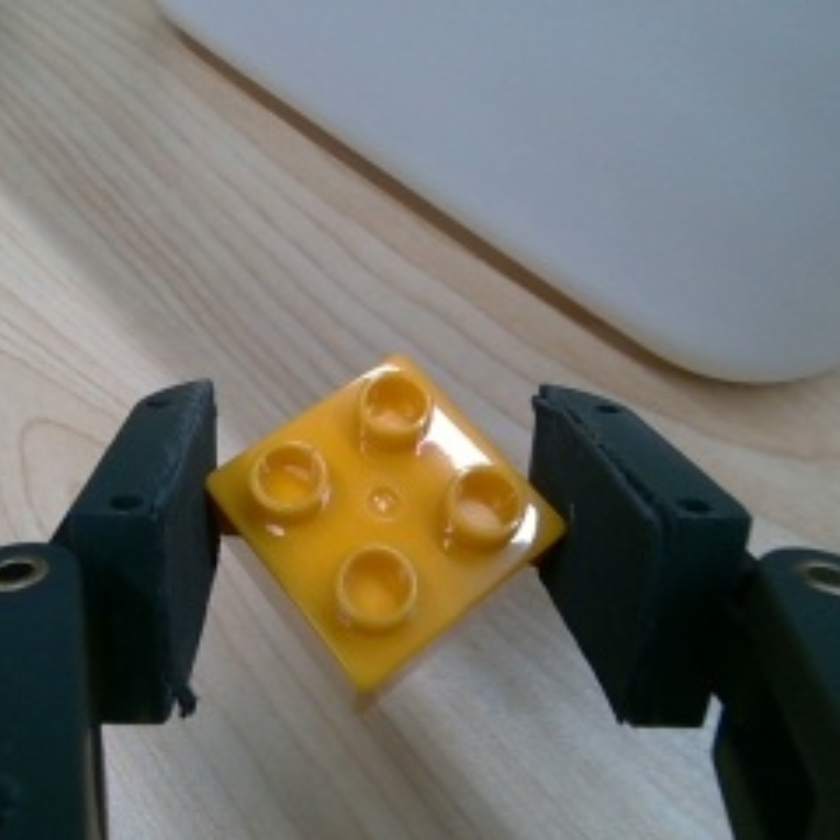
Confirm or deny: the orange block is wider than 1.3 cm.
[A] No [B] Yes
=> [B]
